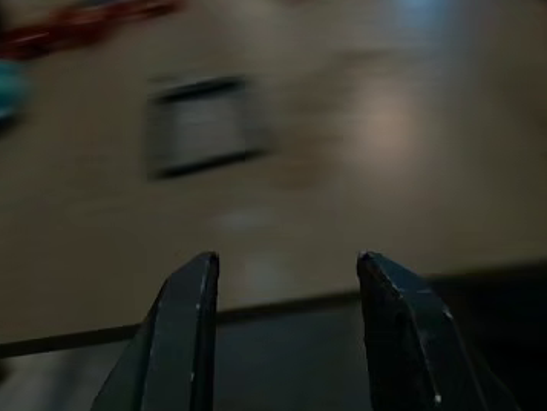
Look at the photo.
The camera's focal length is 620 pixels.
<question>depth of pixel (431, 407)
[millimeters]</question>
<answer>73 mm</answer>
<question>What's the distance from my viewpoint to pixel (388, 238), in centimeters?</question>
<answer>26.2 cm</answer>
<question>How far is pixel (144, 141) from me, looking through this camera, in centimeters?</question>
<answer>38.3 cm</answer>
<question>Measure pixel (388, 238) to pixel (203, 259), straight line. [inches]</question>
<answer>6.8 in</answer>
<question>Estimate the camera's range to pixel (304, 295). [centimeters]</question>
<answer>24.3 cm</answer>
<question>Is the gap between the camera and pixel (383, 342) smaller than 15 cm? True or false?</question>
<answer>true</answer>
